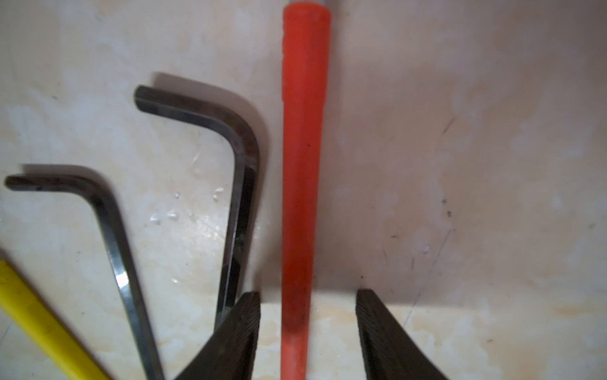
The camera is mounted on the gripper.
How far off is the red hex key near (303,165) from the hand's fingertips, in mm? A rough figure will do. Number only.
62
How far left or right should I steer the arm to line up with the black hex key near (242,197), in mm? A rough figure will do.
left: 25
Determine the axial distance between the fingertips and the black hex key near (242,197). Report lengths in mm. A rough figure will do. Number only.
12
In the wrist-mounted camera's picture, how far above or below the tool's aim does the black hex key near (242,197) appear, in mm? A rough figure will do.
up: 46
